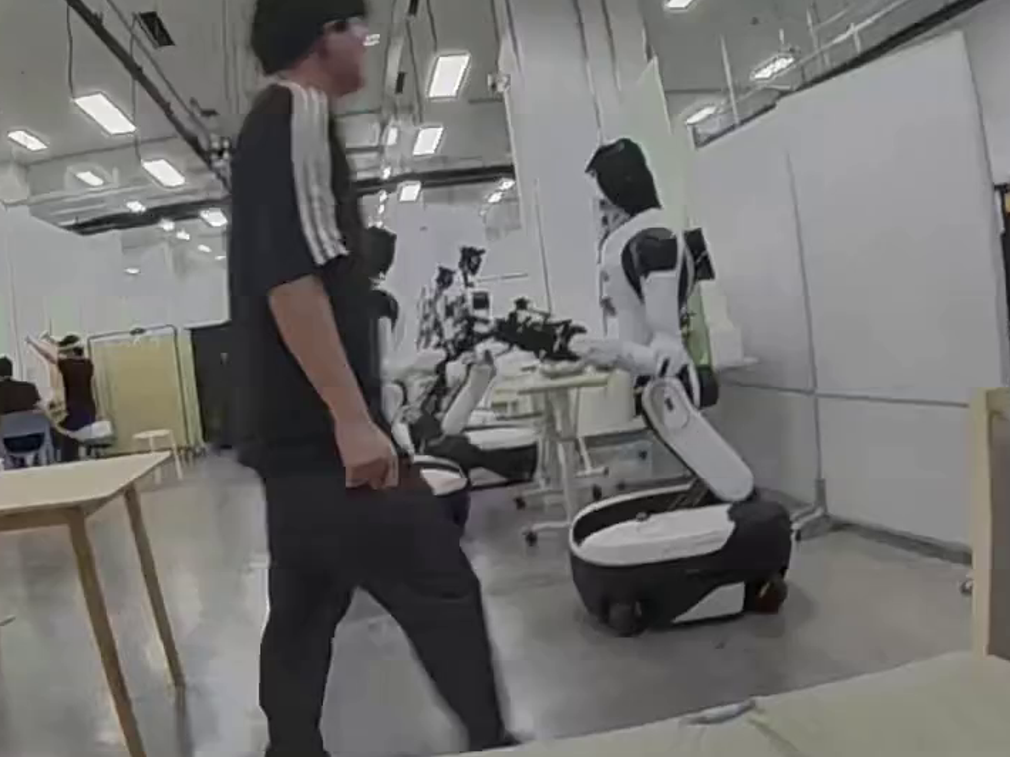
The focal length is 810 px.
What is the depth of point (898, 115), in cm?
236.5
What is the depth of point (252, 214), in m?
1.278
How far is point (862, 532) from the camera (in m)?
2.893
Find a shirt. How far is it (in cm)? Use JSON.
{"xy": [295, 194], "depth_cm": 124.8}
